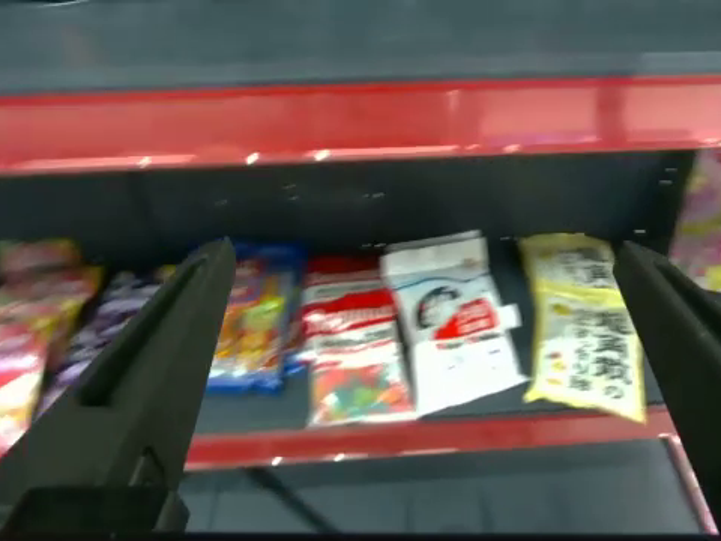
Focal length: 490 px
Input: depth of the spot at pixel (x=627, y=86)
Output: 26.4 centimetres
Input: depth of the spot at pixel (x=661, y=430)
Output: 56.6 centimetres
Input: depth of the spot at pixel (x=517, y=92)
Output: 26.7 centimetres
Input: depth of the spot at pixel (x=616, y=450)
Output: 91.0 centimetres
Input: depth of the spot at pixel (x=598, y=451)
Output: 91.3 centimetres
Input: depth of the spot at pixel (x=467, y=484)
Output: 89.4 centimetres
